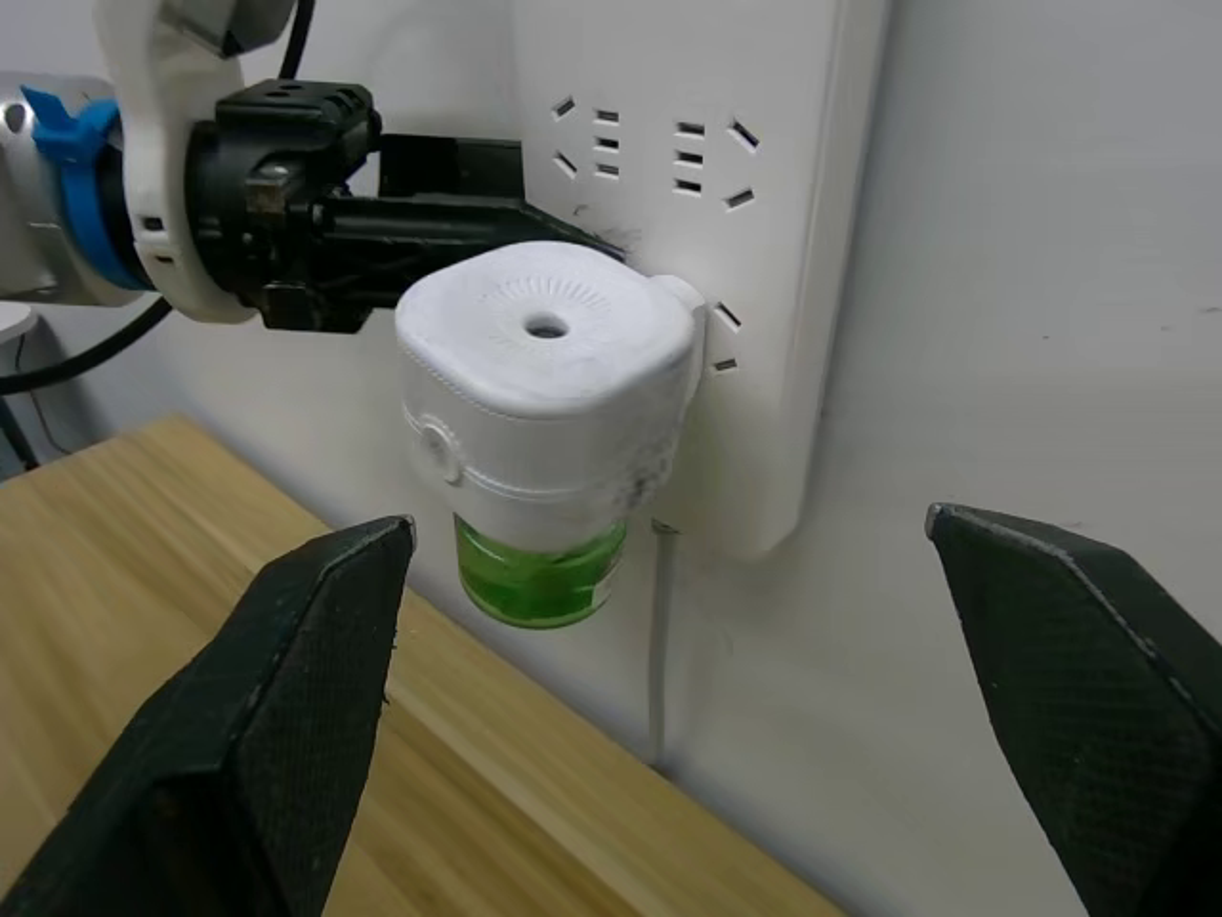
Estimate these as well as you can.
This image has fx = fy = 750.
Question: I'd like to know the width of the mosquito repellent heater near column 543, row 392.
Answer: 52 mm.

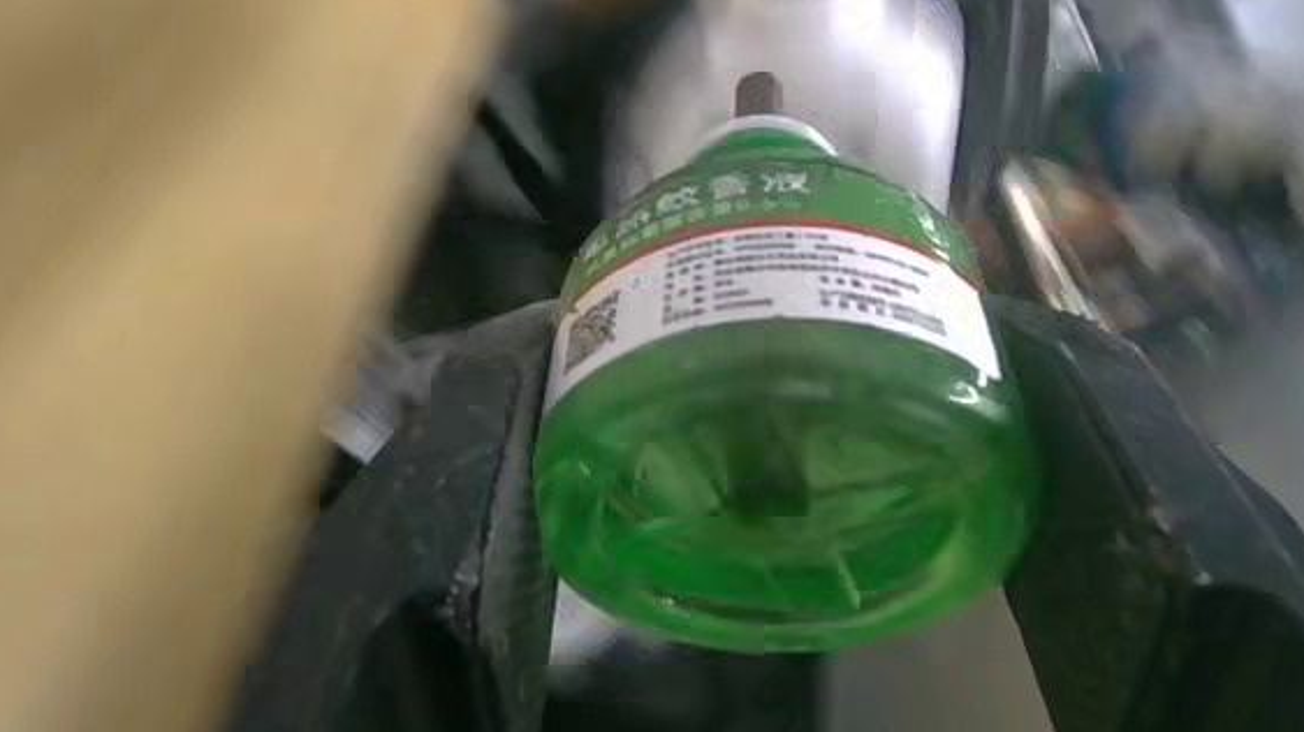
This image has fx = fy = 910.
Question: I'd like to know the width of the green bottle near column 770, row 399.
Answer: 46 mm.

